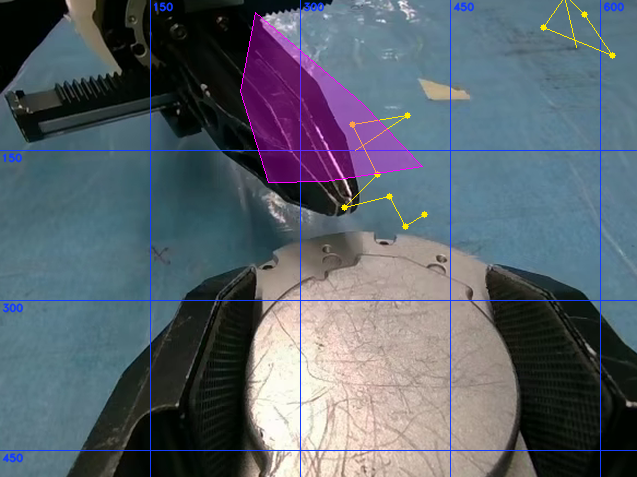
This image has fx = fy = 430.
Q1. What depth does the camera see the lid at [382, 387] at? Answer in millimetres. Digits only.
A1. 79

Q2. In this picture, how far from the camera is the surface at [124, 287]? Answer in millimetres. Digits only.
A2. 163

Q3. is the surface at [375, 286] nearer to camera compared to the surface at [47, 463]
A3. Yes

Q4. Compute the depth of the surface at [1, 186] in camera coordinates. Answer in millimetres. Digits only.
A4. 211

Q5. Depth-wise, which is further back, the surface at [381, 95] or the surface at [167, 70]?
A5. surface at [381, 95]

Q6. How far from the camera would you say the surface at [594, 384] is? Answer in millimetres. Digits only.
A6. 63

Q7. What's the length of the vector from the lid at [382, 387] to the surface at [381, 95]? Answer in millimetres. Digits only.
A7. 210

